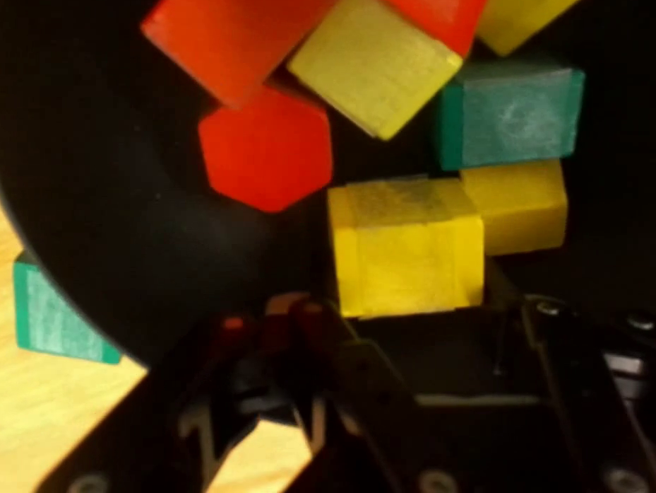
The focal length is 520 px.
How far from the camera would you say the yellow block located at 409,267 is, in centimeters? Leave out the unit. 14.0
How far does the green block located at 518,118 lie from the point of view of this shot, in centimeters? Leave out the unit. 13.8
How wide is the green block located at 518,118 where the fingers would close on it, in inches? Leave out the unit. 1.5
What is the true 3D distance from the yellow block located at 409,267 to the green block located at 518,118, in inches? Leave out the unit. 1.9
